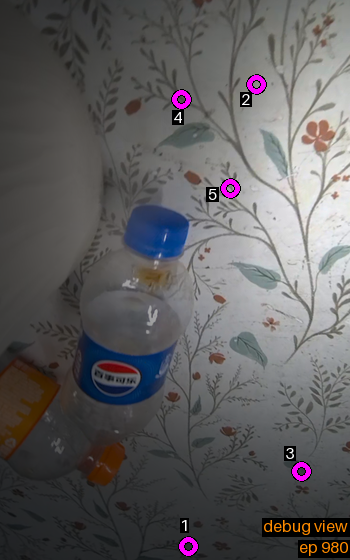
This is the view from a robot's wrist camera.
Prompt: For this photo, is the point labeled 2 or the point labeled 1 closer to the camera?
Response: the point labeled 2

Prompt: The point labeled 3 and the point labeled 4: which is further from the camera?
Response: the point labeled 3

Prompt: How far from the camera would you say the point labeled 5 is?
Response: 181 millimetres

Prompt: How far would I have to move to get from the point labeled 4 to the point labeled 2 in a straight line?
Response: 38 millimetres

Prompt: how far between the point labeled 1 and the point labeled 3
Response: 177 millimetres

